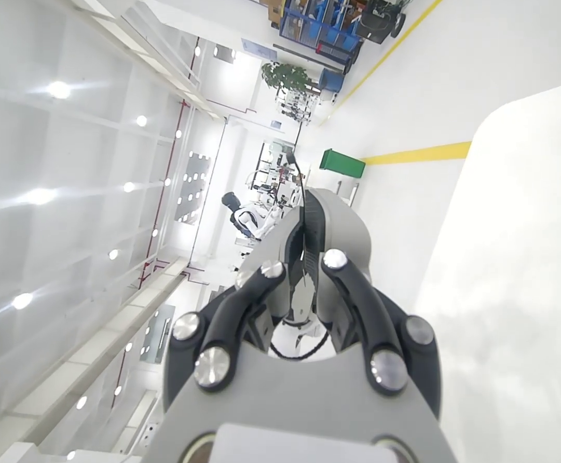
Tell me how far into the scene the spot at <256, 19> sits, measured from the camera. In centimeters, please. ~366.9 cm.
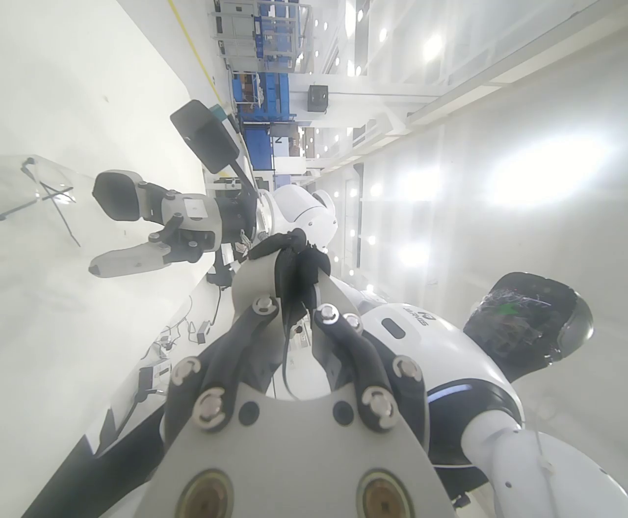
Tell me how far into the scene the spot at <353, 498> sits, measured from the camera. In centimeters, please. ~4.7 cm.
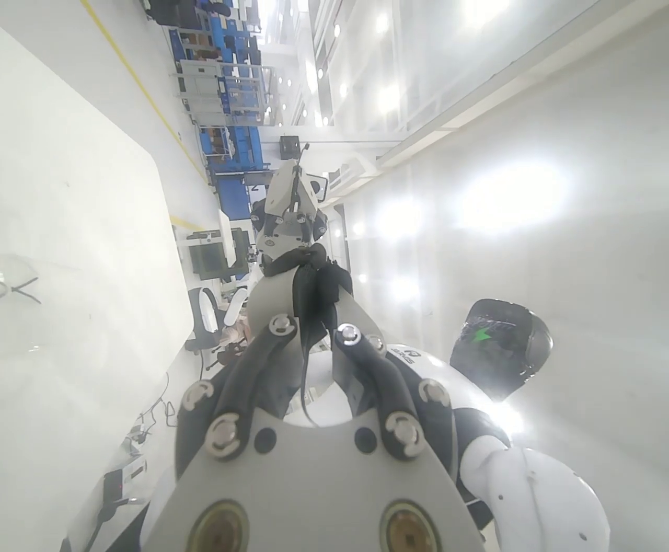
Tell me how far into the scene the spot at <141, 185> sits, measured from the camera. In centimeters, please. ~62.8 cm.
